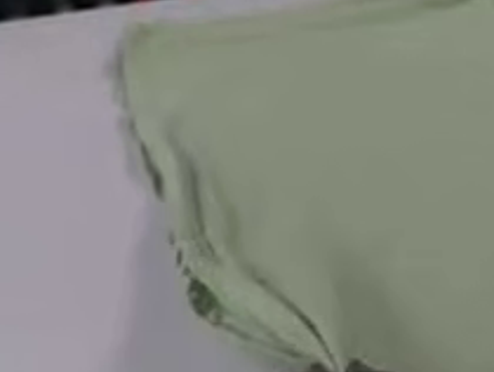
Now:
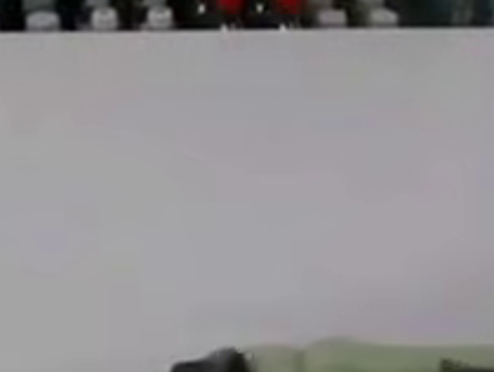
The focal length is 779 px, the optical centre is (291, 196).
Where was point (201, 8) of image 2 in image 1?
hidden
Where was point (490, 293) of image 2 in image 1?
[210, 108]
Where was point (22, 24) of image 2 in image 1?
hidden
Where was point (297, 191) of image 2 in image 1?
[113, 79]
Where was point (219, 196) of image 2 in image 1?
[66, 86]
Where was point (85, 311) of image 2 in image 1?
out of view
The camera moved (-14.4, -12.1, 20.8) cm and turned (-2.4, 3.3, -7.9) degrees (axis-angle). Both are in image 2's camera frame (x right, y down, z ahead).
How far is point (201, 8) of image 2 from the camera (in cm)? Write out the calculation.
Same point in image 1: hidden, so can't triangulate
Depth ≈ 97.9 cm
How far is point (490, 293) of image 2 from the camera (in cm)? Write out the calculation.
Same point in image 1: (210, 108)
Lens distortion: small
With the camera's turn undone = (210, 108) rotated by (2.4, -3.3, 7.9) degrees = (179, 61)
Parallax in x = 179 - 490 = -311 px
Pixels from centre = 179 - 291 = -112 px
Depth = (focal length × move right - pixels from centre × move ahead) / parallax = (779 × (-14.4) - (-112) × 20.8) / (-311) = (-11217.6 - (-2329.6)) / (-311) = -8888 / (-311) = 28.6 cm
